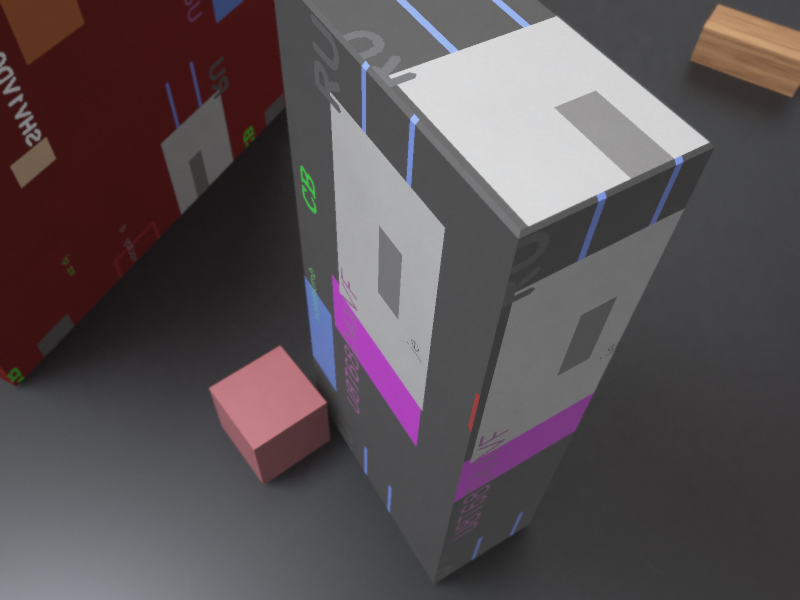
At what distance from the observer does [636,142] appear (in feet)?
0.406

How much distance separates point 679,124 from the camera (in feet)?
0.416

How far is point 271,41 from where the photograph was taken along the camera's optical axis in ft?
1.183

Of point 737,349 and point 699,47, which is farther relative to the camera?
point 699,47

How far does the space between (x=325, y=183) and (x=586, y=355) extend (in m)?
0.073

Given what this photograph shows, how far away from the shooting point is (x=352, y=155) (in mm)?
157

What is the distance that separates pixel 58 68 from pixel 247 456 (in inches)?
5.80

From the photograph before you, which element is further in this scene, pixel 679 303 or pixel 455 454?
pixel 679 303

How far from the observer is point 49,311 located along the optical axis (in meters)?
0.294

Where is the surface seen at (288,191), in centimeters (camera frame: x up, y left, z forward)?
(5.2, 5.4, 36.2)

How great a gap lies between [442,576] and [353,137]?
0.537 ft

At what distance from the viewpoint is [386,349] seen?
7.55 inches

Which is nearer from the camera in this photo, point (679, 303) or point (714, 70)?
point (679, 303)

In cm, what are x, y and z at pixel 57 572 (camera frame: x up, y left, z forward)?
(-9.2, 11.6, 25.4)

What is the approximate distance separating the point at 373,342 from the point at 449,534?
0.063 metres

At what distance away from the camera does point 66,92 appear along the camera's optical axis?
25.7 cm

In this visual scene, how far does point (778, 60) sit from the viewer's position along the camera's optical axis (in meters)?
0.409
